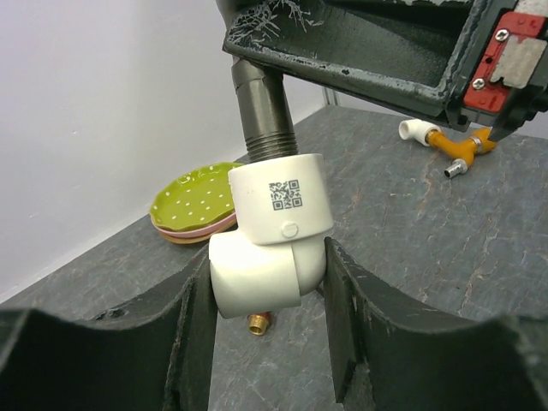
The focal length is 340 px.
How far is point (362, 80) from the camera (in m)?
0.094
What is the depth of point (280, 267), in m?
0.123
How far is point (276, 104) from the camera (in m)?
0.122
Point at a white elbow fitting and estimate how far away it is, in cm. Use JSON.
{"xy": [267, 263], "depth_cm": 12.3}
